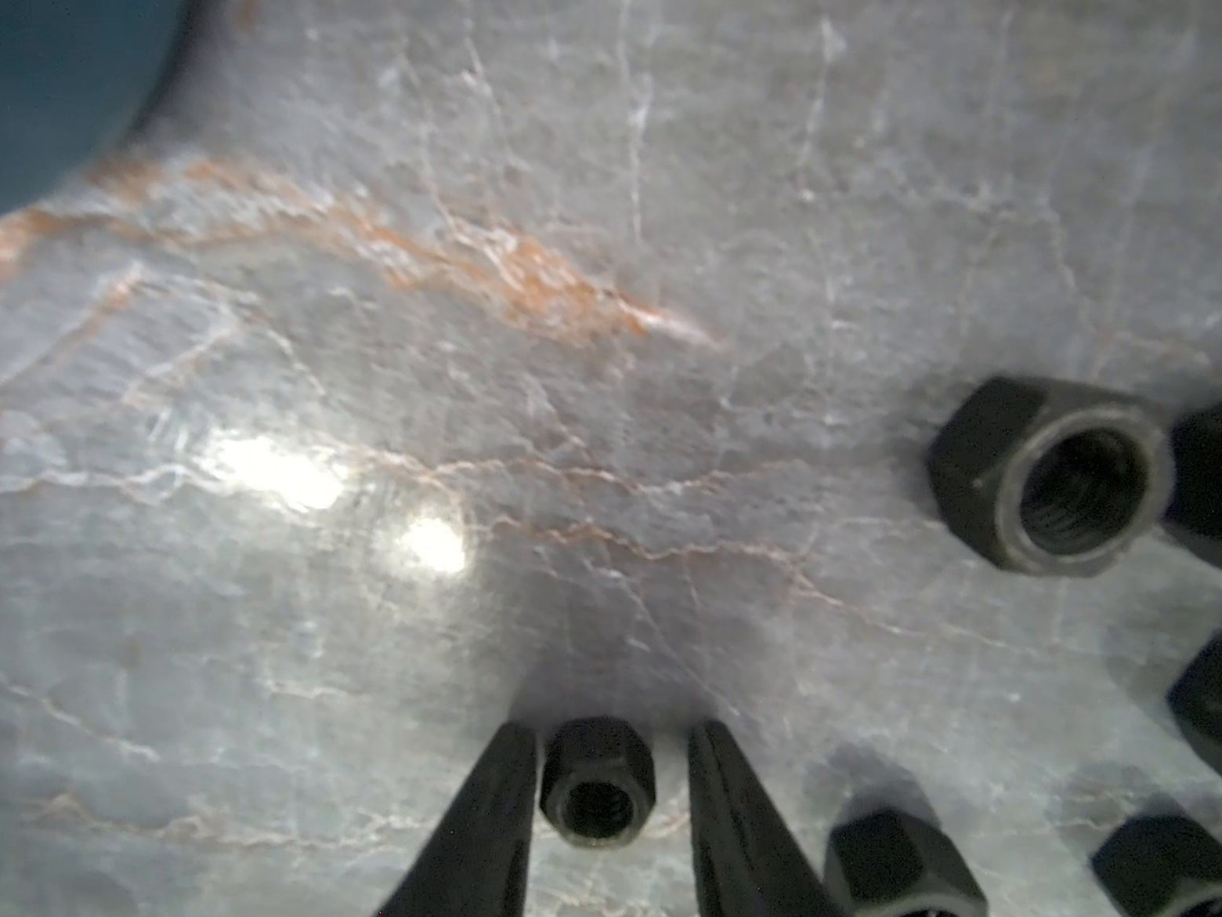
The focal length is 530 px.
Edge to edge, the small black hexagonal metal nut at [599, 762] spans 0.019 metres.
